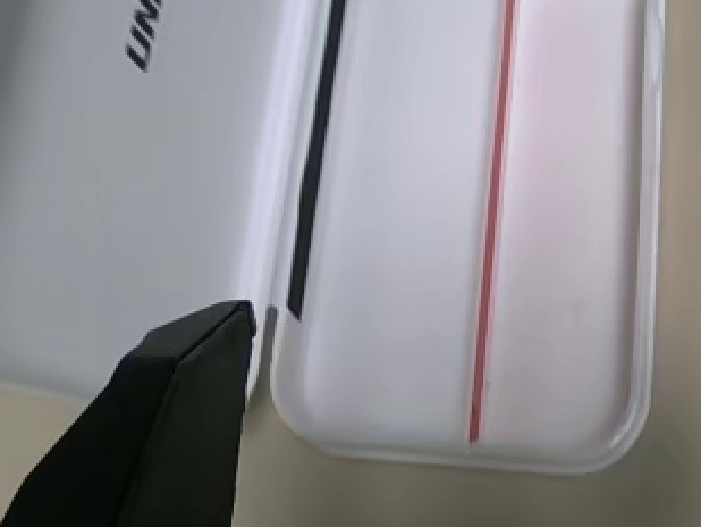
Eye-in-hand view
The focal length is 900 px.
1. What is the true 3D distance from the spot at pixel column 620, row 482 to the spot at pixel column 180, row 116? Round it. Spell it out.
Five inches
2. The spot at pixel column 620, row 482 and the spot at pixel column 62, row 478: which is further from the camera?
The spot at pixel column 620, row 482
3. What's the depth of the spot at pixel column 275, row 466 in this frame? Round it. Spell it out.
Eight inches
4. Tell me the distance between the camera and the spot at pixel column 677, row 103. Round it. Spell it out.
Eight inches
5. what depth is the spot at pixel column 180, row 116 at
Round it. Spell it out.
Eight inches
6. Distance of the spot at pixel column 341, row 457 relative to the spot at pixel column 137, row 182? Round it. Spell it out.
Three inches
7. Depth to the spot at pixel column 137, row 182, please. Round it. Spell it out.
Eight inches
